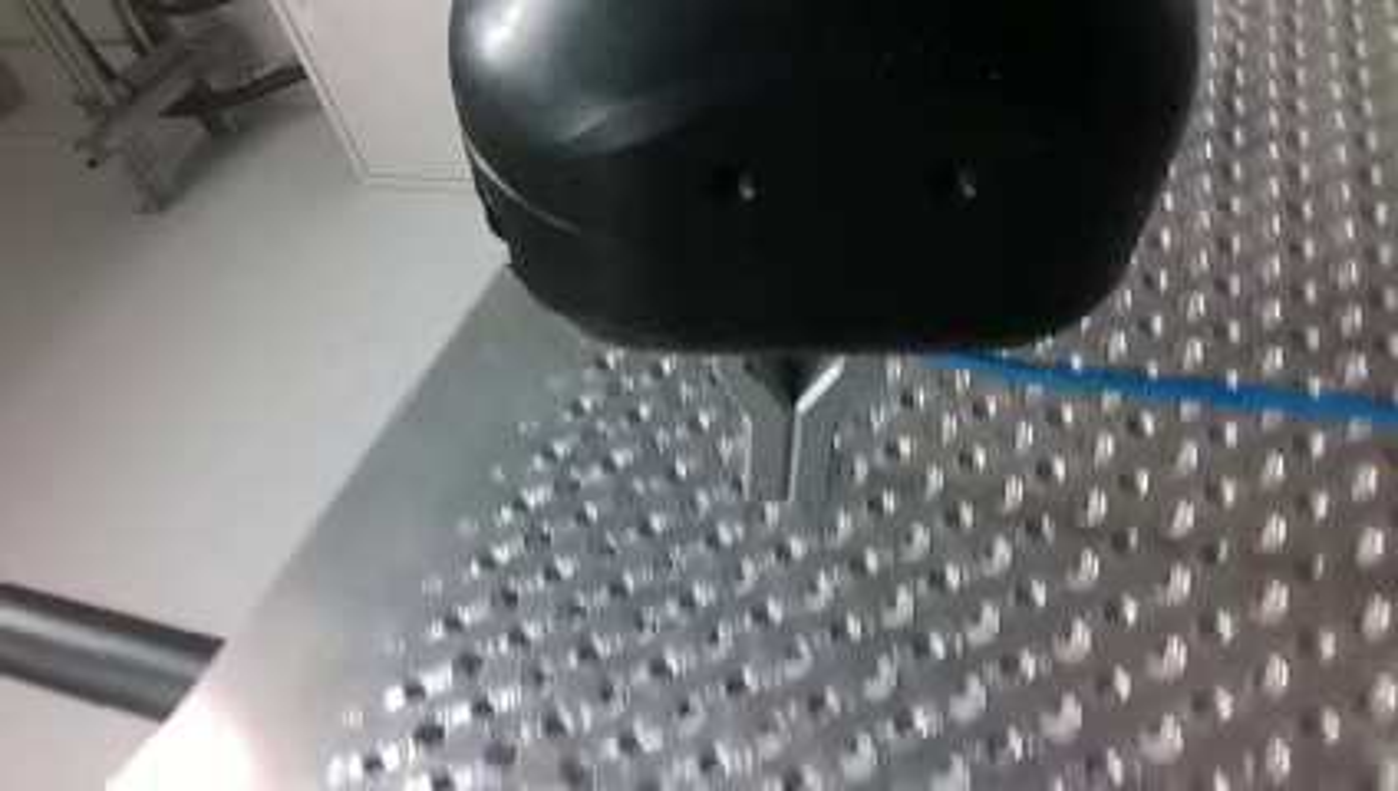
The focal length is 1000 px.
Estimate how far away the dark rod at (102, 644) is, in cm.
30.4
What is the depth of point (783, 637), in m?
0.245
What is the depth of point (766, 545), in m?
0.265
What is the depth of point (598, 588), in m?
0.265
